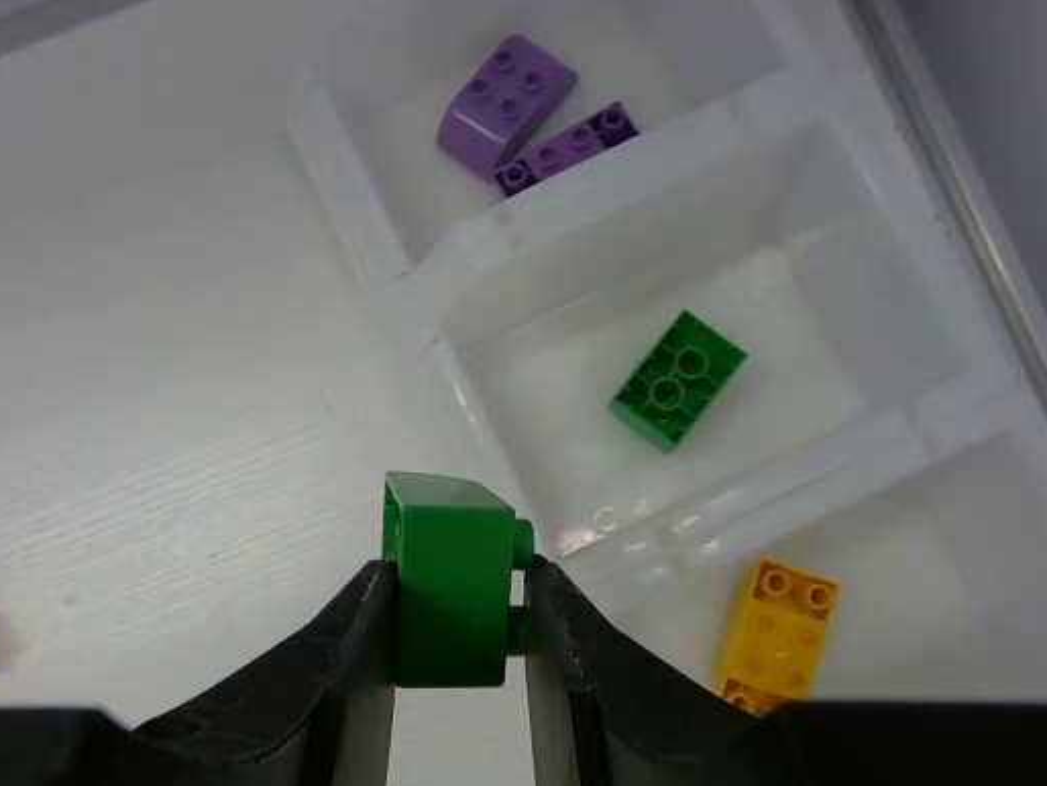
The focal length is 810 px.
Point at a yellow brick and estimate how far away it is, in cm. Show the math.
Position in the image: (785, 603)
Edges: (759, 691), (796, 568)
Size in pixels = √((796 - 759)² + (691 - 568)²) = 128 px
True size ≈ 4.8 cm
Distance = focal length · true size / size in pixels = 810 · 4.8 / 128 = 30.4 cm
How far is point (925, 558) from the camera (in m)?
0.32
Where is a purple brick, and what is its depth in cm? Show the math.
Position in the image: (518, 88)
Edges: (456, 159), (547, 53)
Size in pixels = √((547 - 456)² + (159 - 53)²) = 140 px
True size ≈ 6.0 cm
Distance = focal length · true size / size in pixels = 810 · 6.0 / 140 = 34.7 cm
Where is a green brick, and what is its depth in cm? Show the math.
Position in the image: (685, 369)
Edges: (638, 432), (715, 332)
Size in pixels = √((715 - 638)² + (432 - 332)²) = 126 px
True size ≈ 5.0 cm
Distance = focal length · true size / size in pixels = 810 · 5.0 / 126 = 32.1 cm
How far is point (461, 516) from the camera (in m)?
0.13
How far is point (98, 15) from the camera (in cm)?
38.8
